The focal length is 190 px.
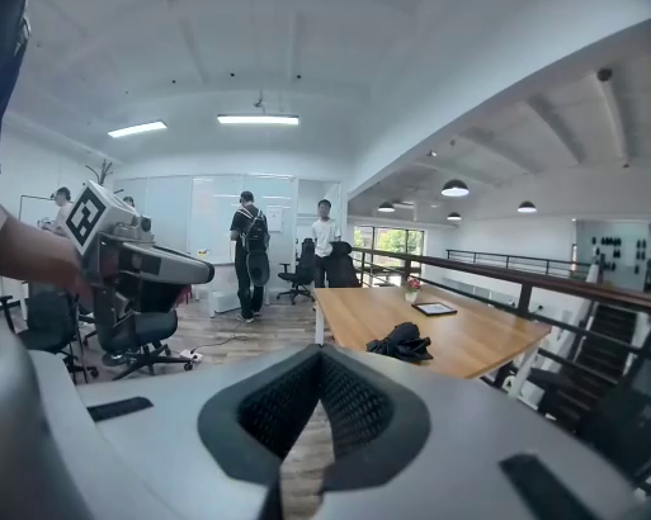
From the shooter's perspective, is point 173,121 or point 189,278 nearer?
point 189,278

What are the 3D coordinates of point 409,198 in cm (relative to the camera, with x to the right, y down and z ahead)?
(275.7, -200.9, 584.3)

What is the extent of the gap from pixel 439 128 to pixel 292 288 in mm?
3188

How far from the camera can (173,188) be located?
304.3cm

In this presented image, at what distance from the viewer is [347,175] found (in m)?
3.723

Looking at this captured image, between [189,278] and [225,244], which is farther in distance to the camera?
[225,244]

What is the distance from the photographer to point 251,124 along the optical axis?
3107mm

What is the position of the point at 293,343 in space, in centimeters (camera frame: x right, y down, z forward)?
(-34.0, 90.3, 197.1)

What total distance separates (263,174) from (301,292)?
2.366 metres

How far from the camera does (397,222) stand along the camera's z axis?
19.946 ft

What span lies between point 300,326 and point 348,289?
1299 millimetres

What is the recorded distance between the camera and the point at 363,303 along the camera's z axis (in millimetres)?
1053

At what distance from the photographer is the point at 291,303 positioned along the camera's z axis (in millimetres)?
3227

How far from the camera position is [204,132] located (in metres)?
2.971

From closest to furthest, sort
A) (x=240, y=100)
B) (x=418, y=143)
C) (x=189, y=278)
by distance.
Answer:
(x=189, y=278) → (x=418, y=143) → (x=240, y=100)

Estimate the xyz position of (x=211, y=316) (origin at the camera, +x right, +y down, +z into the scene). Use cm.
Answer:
(-159.2, 80.0, 238.9)

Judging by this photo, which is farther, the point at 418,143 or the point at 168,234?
the point at 168,234

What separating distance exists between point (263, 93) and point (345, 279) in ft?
10.430

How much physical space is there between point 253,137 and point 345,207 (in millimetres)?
2332

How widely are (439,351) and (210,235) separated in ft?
12.795

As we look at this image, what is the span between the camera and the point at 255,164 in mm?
3340

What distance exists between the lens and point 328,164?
361.9 centimetres

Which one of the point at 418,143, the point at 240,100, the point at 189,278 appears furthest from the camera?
the point at 240,100
